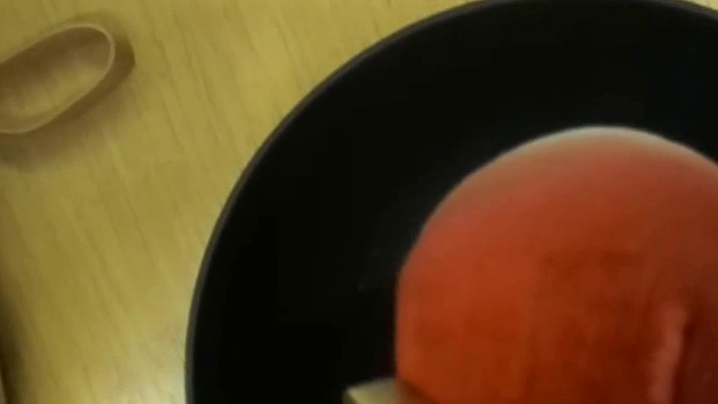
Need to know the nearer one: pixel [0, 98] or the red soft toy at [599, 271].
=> the red soft toy at [599, 271]
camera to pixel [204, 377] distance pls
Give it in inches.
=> 8.1 inches
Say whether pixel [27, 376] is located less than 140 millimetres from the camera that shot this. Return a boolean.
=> false
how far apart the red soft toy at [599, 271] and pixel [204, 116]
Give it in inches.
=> 7.0 inches
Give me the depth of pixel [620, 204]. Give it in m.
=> 0.108 metres
